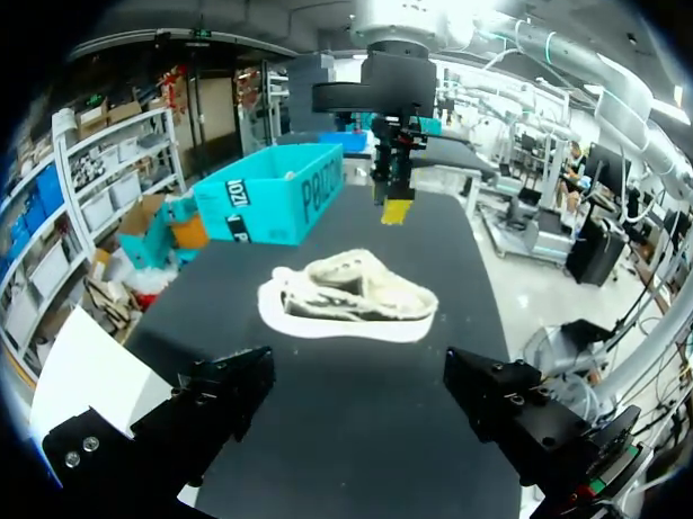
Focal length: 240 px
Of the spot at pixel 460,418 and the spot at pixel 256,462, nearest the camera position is the spot at pixel 256,462.
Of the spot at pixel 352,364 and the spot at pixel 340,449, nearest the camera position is the spot at pixel 340,449.
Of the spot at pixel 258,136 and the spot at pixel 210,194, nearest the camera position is the spot at pixel 210,194.
